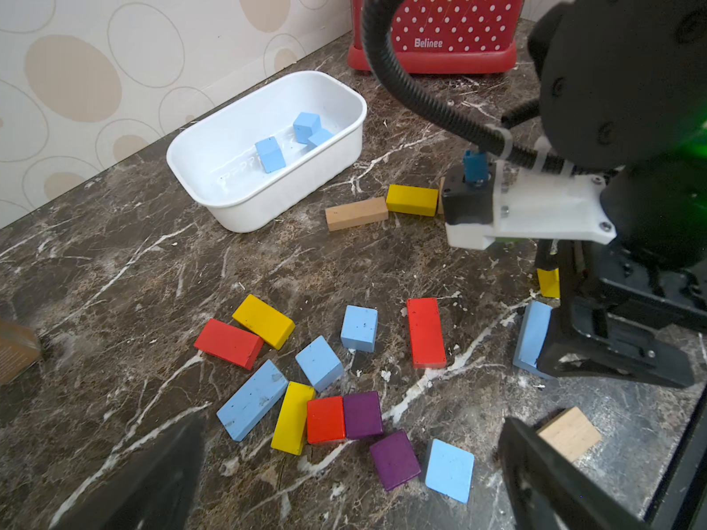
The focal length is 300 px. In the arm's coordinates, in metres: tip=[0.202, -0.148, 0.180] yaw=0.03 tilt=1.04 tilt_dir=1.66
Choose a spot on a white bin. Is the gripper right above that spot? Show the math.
White bin: pixel (211, 155)
Going straight down, the gripper lands at: (373, 452)
Error right in the image ~ -0.215 m
Error up in the image ~ 0.342 m
Image right, in the arm's axes = (cos(yaw), sin(yaw)) = (cos(0.03), sin(0.03)) = (1.000, 0.030)
Image up, in the arm's axes = (-sin(yaw), cos(yaw)) = (-0.030, 1.000)
Move = error right * image right + error up * image up = -0.215 * (1.000, 0.030) + 0.342 * (-0.030, 1.000) = (-0.225, 0.336) m
New position = tip + move = (0.202, -0.148) + (-0.225, 0.336) = (-0.023, 0.188) m
Distance to move = sqrt((-0.225)**2 + 0.336**2) = 0.404 m
Lined up (within 0.02 m)? 0.404 >= 0.02, so no
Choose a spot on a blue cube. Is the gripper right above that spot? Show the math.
Blue cube: pixel (362, 317)
Going straight down, the gripper lands at: (373, 452)
Error right in the image ~ -0.006 m
Error up in the image ~ 0.100 m
Image right, in the arm's axes = (cos(yaw), sin(yaw)) = (cos(0.03), sin(0.03)) = (1.000, 0.030)
Image up, in the arm's axes = (-sin(yaw), cos(yaw)) = (-0.030, 1.000)
Move = error right * image right + error up * image up = -0.006 * (1.000, 0.030) + 0.100 * (-0.030, 1.000) = (-0.009, 0.100) m
New position = tip + move = (0.202, -0.148) + (-0.009, 0.100) = (0.193, -0.048) m
Distance to move = sqrt((-0.009)**2 + 0.100**2) = 0.100 m
Lined up (within 0.02 m)? 0.100 >= 0.02, so no
